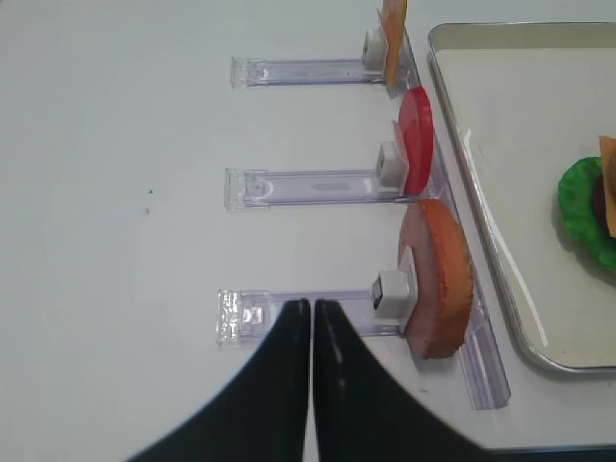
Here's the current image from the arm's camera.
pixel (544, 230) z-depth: 374mm
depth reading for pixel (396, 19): 424mm
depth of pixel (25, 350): 338mm
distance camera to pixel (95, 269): 374mm
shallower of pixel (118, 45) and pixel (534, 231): pixel (534, 231)
